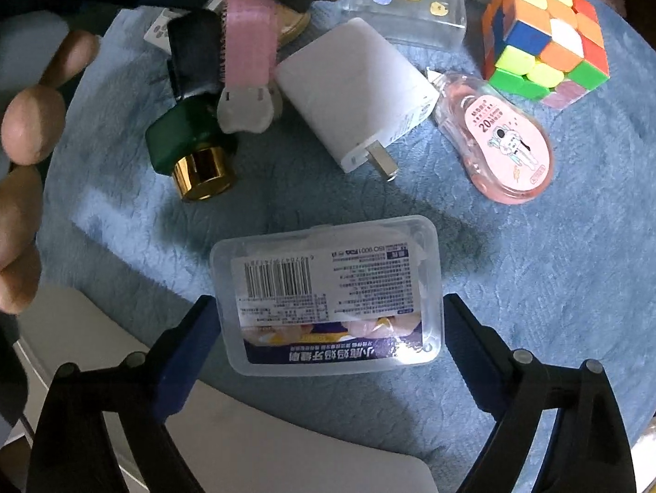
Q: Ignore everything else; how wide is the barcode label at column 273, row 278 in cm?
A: 1.4
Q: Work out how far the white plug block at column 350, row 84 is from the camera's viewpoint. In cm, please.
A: 10.6
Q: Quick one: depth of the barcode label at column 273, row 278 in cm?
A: 9.9
